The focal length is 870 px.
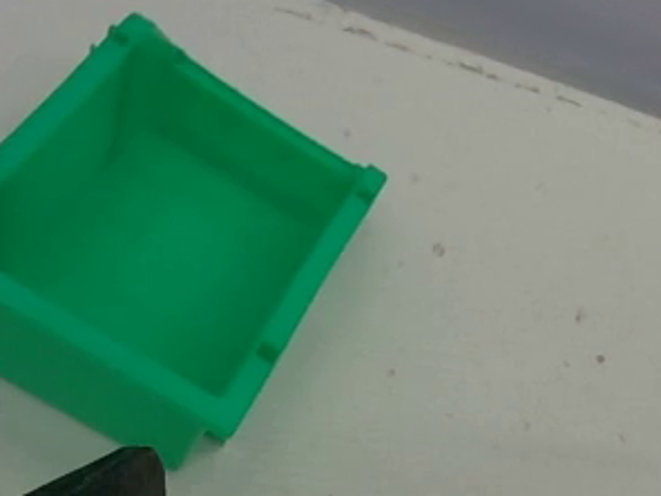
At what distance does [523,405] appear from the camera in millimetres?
439

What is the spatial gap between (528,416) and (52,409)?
0.226m

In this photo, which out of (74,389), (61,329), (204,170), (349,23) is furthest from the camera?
(349,23)

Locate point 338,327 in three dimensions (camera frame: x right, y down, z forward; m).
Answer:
(0.004, 0.039, 0.429)

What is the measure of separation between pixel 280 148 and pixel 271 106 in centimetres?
7.4

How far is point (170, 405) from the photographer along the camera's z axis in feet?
0.985

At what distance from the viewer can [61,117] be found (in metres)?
0.348

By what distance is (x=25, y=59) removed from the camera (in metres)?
0.459

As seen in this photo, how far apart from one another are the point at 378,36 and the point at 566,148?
137mm

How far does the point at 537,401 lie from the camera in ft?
1.455

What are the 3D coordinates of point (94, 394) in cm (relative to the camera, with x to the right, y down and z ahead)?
(-8.7, 5.5, 33.6)

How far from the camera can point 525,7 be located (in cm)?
59.2

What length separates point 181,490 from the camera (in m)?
0.360

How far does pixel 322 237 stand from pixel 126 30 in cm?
11.6

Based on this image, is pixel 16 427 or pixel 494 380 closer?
pixel 16 427

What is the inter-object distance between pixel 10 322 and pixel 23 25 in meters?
0.203

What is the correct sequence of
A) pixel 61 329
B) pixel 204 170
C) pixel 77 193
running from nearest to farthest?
pixel 61 329
pixel 77 193
pixel 204 170

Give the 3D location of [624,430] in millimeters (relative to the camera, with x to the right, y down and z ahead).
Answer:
(160, 98, 451)

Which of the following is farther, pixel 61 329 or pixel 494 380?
pixel 494 380

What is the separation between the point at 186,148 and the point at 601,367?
0.248 metres

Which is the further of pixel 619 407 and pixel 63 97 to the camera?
pixel 619 407

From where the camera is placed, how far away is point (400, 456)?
0.400 meters

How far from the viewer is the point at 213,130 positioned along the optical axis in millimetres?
438
